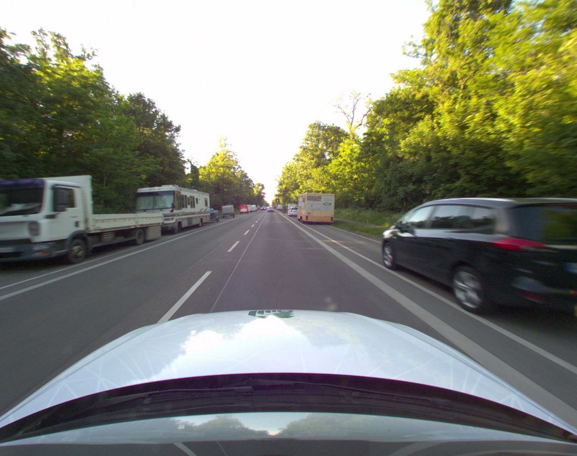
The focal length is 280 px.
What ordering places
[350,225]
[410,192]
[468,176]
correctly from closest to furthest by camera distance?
[468,176] < [410,192] < [350,225]

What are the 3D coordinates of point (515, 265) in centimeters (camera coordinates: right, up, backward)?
(275, -44, -365)

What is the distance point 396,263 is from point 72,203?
9552 millimetres

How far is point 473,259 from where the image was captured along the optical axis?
4094mm

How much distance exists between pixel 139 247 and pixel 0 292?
242 inches

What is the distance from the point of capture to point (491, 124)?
14.4 m

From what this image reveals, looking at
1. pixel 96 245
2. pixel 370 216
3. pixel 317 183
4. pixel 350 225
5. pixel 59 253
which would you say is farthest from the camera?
pixel 317 183

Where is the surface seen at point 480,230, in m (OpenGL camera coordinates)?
(2.69, -0.01, -4.15)

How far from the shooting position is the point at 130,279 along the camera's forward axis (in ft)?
19.5

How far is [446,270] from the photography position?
4.76 m

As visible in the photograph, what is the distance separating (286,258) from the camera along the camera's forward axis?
26.9ft

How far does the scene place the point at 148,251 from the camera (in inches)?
394

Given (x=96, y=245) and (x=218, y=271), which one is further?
(x=96, y=245)

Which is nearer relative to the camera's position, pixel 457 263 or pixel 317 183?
pixel 457 263

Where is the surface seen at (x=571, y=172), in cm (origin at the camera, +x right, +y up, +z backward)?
(1132, 225, -1192)

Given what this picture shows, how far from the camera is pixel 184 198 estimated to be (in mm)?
18890

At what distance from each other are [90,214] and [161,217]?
19.5ft

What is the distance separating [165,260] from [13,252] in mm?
4080

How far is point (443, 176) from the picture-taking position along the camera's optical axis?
1606 cm

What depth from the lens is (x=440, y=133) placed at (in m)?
16.8

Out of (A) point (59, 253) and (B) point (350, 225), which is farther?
(B) point (350, 225)

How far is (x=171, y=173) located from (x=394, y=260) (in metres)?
37.3

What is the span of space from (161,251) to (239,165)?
6453cm
